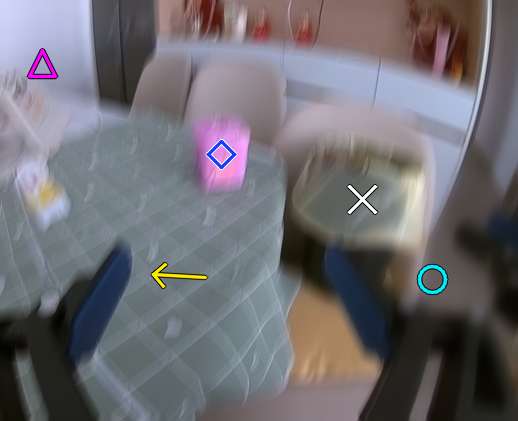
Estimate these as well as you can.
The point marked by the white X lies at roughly 397 mm from the camera.
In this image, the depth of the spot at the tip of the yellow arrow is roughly 294 mm.
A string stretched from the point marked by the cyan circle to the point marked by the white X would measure 1245 mm.
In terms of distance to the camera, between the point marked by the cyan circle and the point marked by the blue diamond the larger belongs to the point marked by the cyan circle.
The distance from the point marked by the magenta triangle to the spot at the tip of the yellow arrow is 2161 mm.
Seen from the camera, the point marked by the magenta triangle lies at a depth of 1363 mm.
